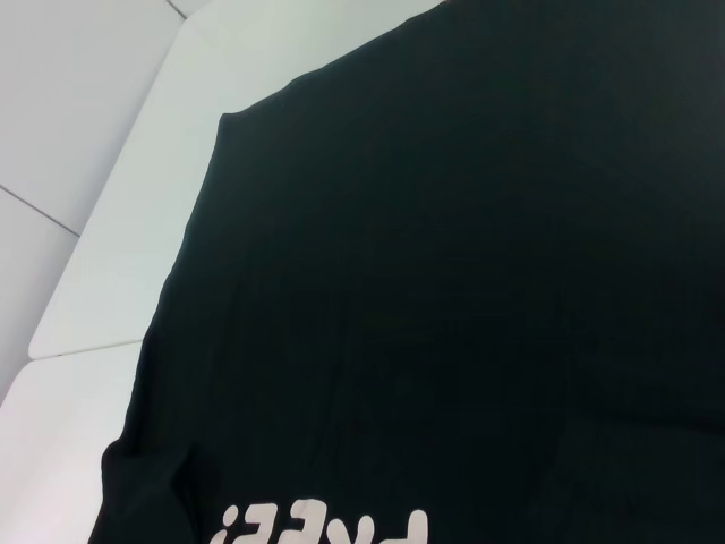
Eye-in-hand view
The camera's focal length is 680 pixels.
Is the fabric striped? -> No, the fabric is a plain dark color without stripes.
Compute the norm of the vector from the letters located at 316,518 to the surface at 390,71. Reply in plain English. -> The distance of the letters located at 316,518 from the surface at 390,71 is about 39.6 cm.
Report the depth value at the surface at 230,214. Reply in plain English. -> The range from the camera to the surface at 230,214 is 67.1 cm.
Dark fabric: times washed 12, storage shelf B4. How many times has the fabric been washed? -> 12 times
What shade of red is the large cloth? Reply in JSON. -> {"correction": "The large cloth is not red", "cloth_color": "black"}
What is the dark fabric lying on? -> The dark fabric is lying on a white surface.
